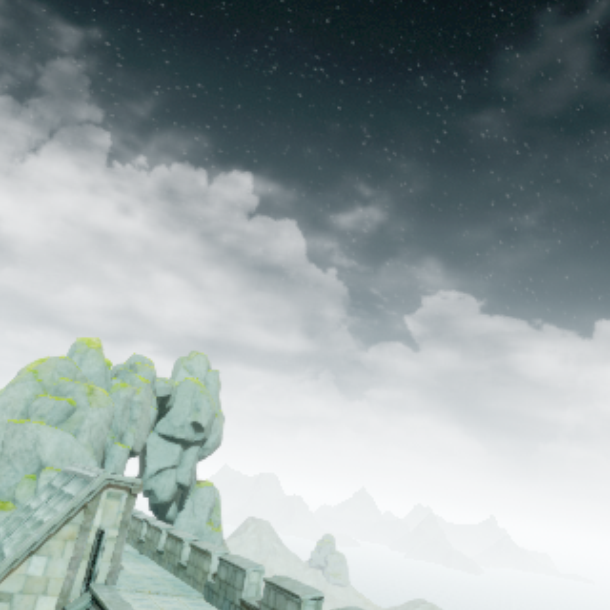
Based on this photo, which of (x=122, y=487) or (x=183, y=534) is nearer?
(x=122, y=487)

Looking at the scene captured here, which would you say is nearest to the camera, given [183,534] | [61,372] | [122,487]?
[122,487]

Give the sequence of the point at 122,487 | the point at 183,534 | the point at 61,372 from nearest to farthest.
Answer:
the point at 122,487, the point at 183,534, the point at 61,372

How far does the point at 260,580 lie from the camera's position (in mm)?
18876

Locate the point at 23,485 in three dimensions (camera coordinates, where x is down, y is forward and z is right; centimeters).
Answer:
(994, 3352, -1504)

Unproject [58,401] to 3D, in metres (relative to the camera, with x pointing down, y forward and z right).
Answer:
(5.91, 36.19, -14.35)

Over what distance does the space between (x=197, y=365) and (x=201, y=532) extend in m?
15.2

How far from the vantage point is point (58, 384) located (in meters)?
38.3

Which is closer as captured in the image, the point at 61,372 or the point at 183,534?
the point at 183,534

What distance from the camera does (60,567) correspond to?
19.7m

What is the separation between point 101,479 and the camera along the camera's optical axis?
20496 millimetres

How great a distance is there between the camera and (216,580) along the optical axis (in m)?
20.5

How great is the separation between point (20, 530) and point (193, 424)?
31.6 meters

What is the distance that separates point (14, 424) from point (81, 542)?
1801 centimetres

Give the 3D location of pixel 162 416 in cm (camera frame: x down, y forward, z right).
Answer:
(1021, 5417, -1235)

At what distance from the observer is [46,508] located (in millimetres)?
22495

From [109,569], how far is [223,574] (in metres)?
3.74

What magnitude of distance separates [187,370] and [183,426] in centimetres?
669

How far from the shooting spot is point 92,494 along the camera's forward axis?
2032cm

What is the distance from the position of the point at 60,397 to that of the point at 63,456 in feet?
13.4

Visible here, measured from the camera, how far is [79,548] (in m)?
20.0

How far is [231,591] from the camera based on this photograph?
1921cm
